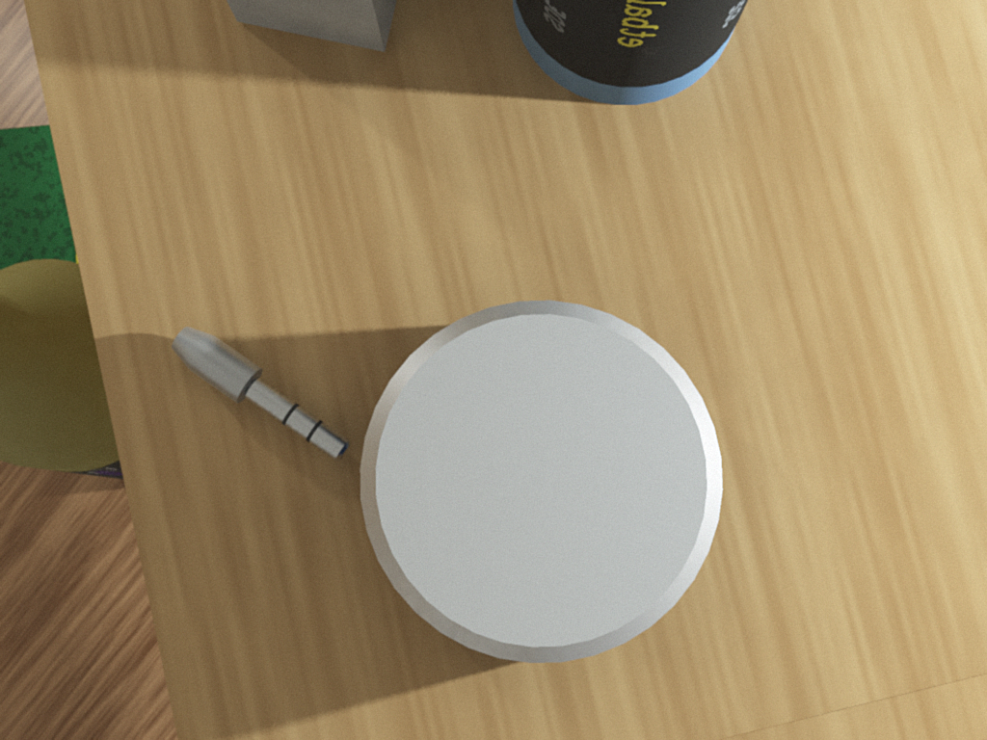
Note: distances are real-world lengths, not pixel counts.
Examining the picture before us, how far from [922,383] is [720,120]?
0.087m

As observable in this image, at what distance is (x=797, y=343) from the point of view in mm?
351

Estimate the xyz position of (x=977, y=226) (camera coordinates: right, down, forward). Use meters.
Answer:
(0.127, -0.038, 0.354)

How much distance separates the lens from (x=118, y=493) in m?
0.666

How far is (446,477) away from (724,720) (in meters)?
0.098

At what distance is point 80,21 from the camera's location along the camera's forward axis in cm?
36.2

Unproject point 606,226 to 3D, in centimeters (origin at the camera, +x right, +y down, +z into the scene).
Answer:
(3.0, -3.8, 35.4)

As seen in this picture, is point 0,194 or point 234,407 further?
point 0,194

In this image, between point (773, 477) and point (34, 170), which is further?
point (34, 170)

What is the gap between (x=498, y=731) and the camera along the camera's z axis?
340 mm

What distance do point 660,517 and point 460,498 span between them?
0.046m

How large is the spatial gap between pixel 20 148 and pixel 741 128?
42.6 cm

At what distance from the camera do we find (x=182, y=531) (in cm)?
34.6

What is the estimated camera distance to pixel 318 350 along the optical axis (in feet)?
1.152

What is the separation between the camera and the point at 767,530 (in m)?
0.345

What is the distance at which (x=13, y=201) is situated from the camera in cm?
65.6

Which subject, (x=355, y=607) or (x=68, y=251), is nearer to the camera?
(x=355, y=607)
